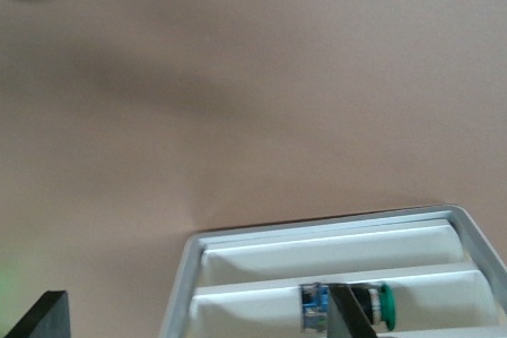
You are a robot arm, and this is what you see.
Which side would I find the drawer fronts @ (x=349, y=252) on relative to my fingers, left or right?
right
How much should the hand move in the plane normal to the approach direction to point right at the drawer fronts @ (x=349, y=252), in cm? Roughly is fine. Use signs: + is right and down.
[13, 8]
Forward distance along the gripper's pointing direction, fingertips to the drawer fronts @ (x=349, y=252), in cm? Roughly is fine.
27
